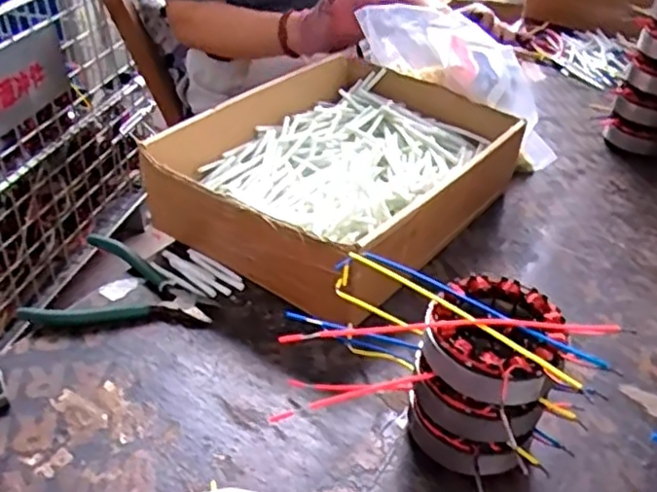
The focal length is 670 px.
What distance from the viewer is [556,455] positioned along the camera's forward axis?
1.503 ft

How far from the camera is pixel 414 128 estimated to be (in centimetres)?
71.5

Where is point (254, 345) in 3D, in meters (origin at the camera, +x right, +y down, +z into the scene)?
(-0.059, 0.080, 0.535)

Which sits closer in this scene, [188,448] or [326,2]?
[188,448]

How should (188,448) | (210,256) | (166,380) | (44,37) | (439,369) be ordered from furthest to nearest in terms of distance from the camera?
(44,37) > (210,256) > (166,380) > (188,448) > (439,369)

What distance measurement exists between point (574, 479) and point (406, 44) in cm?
52.0

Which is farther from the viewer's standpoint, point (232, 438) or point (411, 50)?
point (411, 50)

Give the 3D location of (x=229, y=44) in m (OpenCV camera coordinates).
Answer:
(-0.155, -0.316, 1.061)

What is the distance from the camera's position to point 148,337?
1.753 feet

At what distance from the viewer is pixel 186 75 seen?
1.136 m

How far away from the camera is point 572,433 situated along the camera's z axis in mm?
477

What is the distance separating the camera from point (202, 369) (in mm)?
510

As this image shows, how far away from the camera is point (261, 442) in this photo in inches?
18.20

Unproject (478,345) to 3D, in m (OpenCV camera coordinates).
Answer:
(0.089, 0.059, 0.392)

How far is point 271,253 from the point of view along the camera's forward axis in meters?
0.538

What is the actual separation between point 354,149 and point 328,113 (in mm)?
69

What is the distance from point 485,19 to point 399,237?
0.554 meters

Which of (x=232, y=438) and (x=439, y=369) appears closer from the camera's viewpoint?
(x=439, y=369)

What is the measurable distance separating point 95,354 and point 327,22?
511mm

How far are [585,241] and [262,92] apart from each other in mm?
364

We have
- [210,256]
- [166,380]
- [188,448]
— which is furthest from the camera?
[210,256]

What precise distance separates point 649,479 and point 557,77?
686 millimetres

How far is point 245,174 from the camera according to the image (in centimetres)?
65.9
